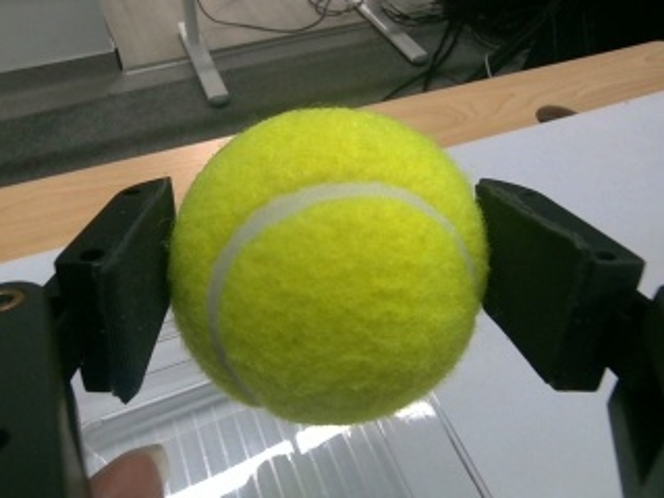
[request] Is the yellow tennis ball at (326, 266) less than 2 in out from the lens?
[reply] No.
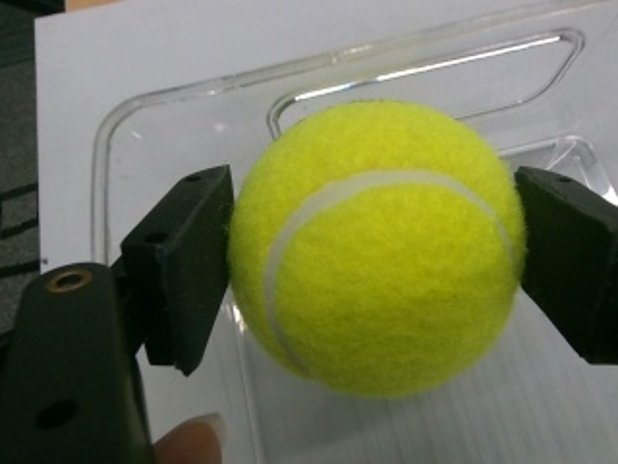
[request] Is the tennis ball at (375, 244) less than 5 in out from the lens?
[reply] Yes.
